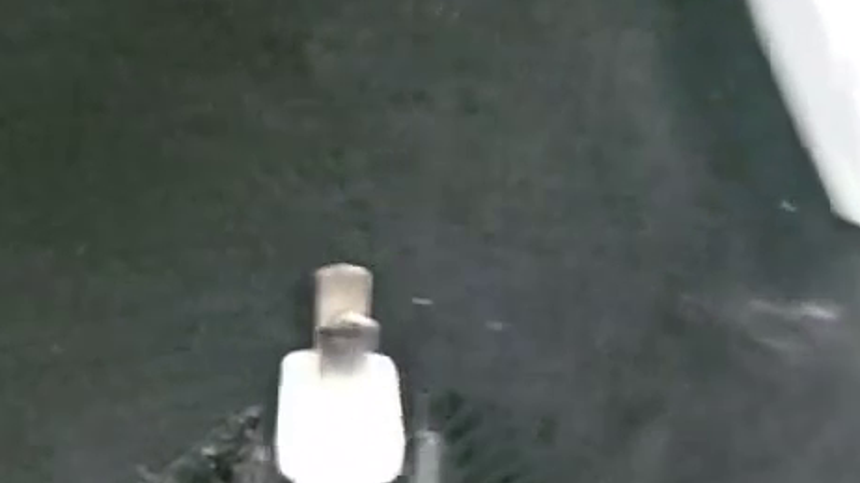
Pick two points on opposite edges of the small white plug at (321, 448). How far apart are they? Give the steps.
Actual size ≈ 1.7 cm
Edges: (275, 448), (405, 448)
Size in the image = 405 − 275 = 130 px
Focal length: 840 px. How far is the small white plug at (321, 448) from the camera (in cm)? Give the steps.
Distance = focal length × actual size ÷ size in the image = 840 × 1.7 ÷ 130 = 11.0 cm
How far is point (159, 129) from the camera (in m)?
0.102
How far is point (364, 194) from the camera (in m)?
0.108
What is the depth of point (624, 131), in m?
0.110
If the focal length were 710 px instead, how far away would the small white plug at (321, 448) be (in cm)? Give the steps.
Distance = focal length × actual size ÷ size in the image = 710 × 1.7 ÷ 130 = 9.3 cm
